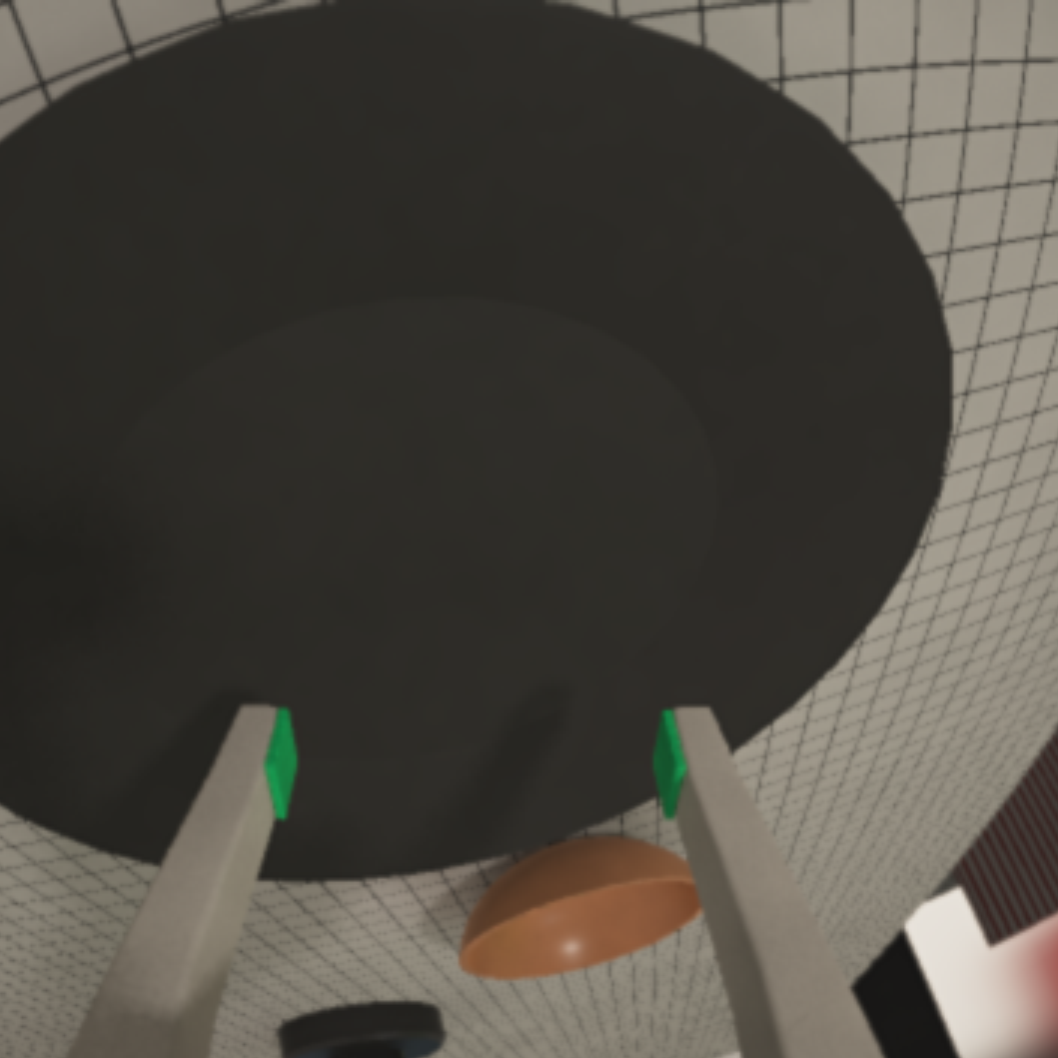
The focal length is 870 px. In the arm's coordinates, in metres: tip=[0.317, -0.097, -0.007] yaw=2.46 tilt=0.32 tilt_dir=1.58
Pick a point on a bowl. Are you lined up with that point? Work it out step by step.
Bowl: at (582, 918)
Spot straight below the gripper: (443, 610)
Offset right in the picture ~ 0.049 m
Offset up in the picture ~ -0.194 m
Picture right, in the arm's axes = (cos(yaw), sin(yaw)) = (cos(2.46), sin(2.46)) = (-0.777, 0.630)
Picture up, in the arm's axes = (-sin(yaw), cos(yaw)) = (-0.630, -0.777)
Move = offset right * picture right + offset up * picture up = 0.049 * (-0.777, 0.630) + (-0.194) * (-0.630, -0.777) = (0.084, 0.182) m
New position = tip + move = (0.317, -0.097) + (0.084, 0.182) = (0.401, 0.085) m
Distance to move = sqrt(0.084**2 + 0.182**2) = 0.200 m
Lined up (within 0.02 m)? 0.200 >= 0.02, so no
